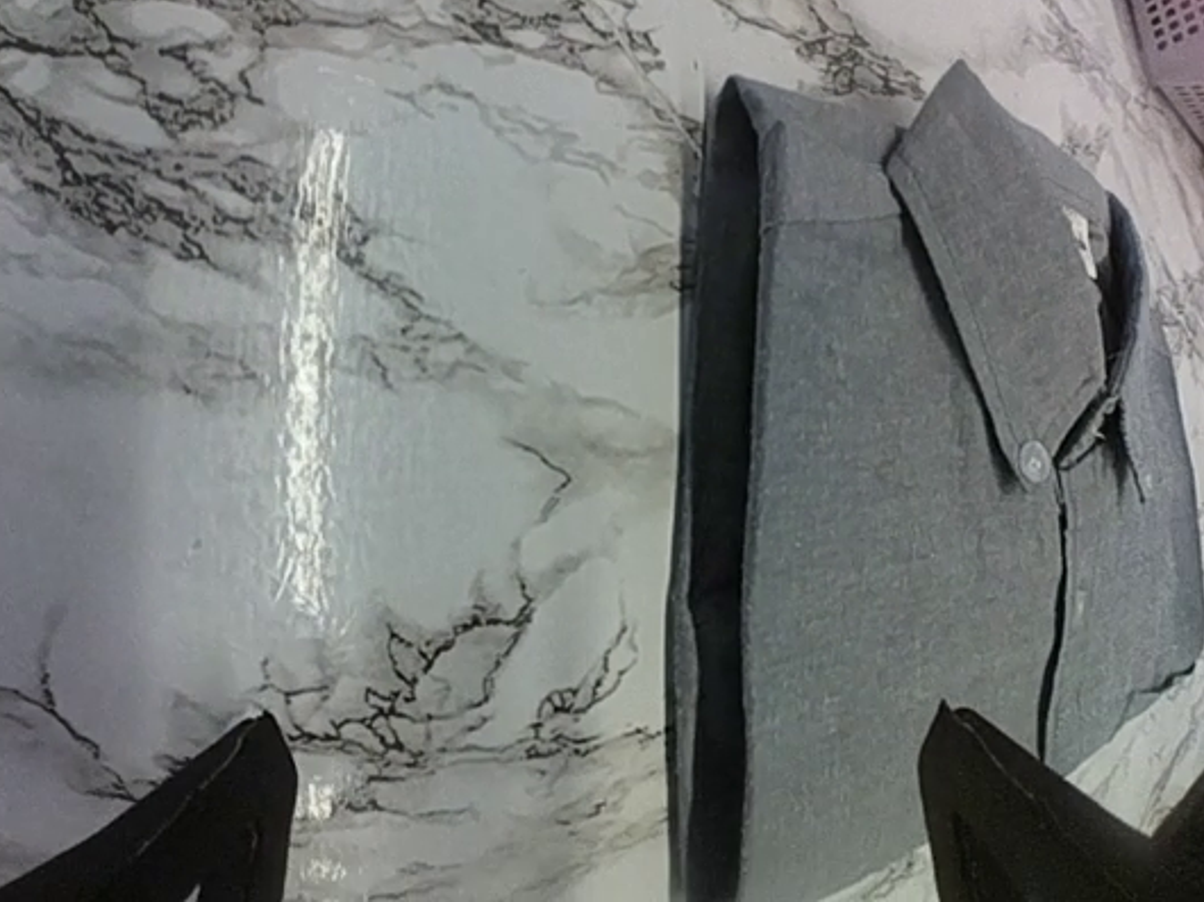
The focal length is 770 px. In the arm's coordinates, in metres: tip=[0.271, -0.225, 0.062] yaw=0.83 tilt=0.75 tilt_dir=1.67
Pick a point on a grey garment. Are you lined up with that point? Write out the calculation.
Grey garment: pixel (937, 498)
Going straight down, the gripper lands at: (458, 672)
Gap right in the image ≈ 0.119 m
Gap up in the image ≈ 0.029 m
Image right, in the arm's axes = (cos(yaw), sin(yaw)) = (cos(0.83), sin(0.83)) = (0.675, 0.738)
Image up, in the arm's axes = (-sin(yaw), cos(yaw)) = (-0.738, 0.675)
Move = gap right × image right + gap up × image up = 0.119 × (0.675, 0.738) + 0.029 × (-0.738, 0.675) = (0.059, 0.107) m
Goal = tip + move = (0.271, -0.225) + (0.059, 0.107) = (0.330, -0.118) m
Length of the move = √(0.059² + 0.107²) = 0.122 m
Lined up (within 0.02 m)? 0.122 ≥ 0.02, so no
